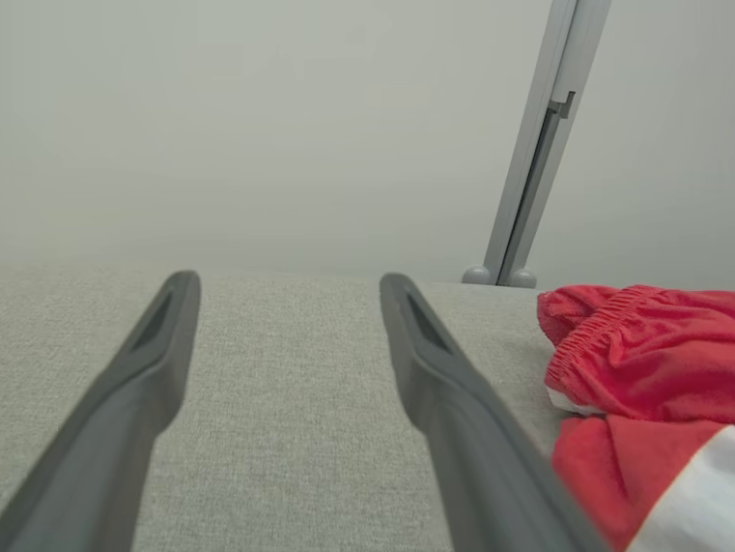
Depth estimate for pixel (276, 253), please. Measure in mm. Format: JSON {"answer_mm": 720}
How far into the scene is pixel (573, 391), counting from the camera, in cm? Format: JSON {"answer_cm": 26.1}
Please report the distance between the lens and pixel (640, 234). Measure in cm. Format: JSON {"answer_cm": 75.1}
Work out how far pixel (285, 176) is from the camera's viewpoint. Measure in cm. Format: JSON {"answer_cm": 66.0}
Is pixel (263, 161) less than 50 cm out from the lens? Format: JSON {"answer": false}
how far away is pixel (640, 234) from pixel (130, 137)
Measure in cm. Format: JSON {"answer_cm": 75.3}
